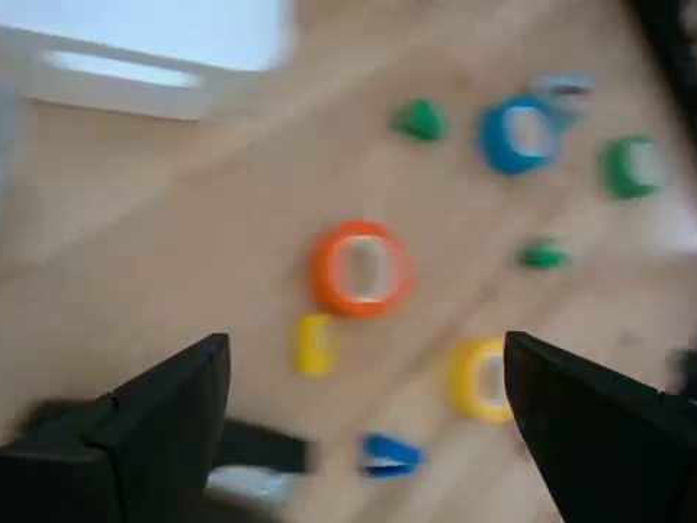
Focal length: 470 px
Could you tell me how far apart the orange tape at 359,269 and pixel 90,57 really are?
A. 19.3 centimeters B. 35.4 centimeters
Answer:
A
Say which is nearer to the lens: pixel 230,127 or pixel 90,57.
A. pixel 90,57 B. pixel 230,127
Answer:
A
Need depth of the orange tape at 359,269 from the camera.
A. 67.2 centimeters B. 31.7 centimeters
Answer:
B
